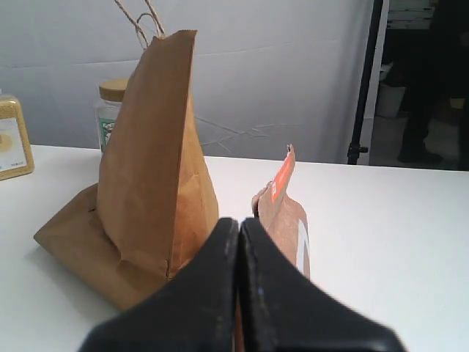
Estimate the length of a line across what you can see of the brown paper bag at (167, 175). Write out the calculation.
Real size ≈ 14.0 cm
Opposite edges: (109, 141), (217, 205)
Size in pixels = √((217 - 109)² + (205 - 141)²) = 126 px
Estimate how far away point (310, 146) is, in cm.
93.7
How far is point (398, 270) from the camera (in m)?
0.426
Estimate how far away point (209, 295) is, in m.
0.070
